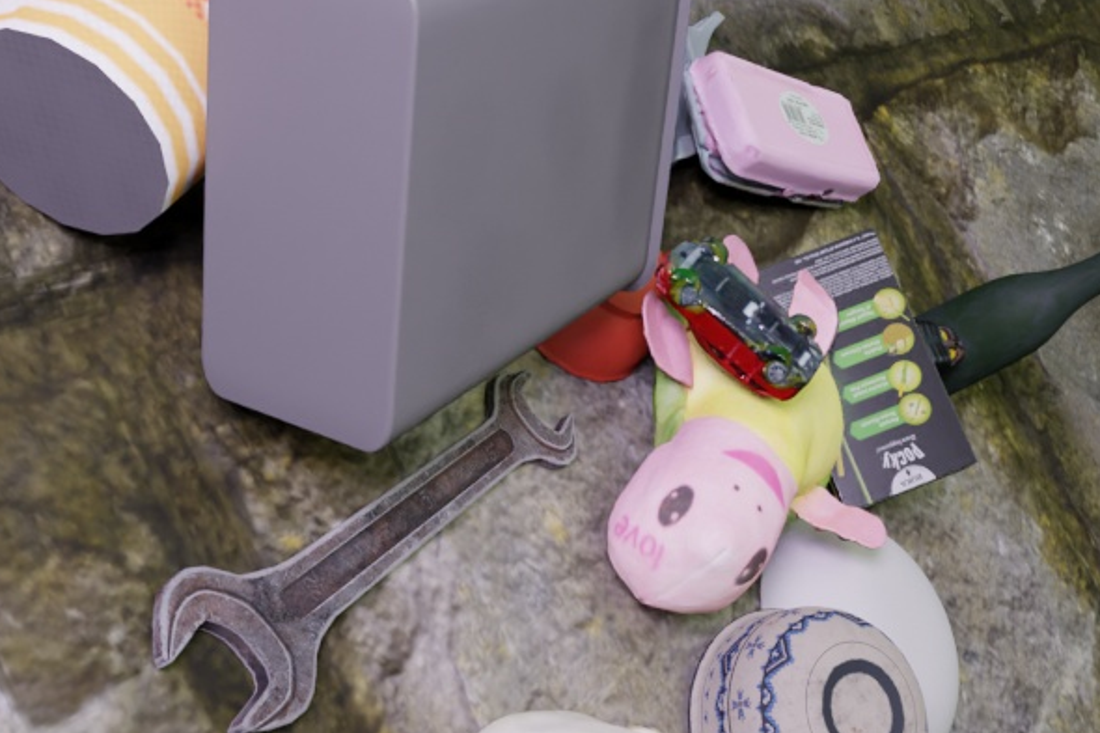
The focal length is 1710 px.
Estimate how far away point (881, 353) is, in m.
0.975
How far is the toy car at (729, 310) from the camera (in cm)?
81.3
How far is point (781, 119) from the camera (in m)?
1.036
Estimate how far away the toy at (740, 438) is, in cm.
87.1
